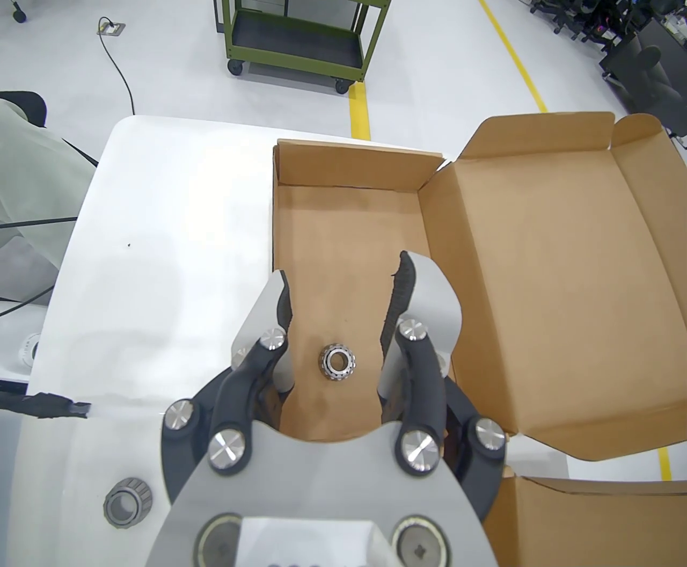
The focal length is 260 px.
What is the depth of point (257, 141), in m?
0.355
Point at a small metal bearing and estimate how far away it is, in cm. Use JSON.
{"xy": [335, 363], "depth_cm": 27.3}
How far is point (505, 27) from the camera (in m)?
1.934
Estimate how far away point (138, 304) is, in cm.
26.5
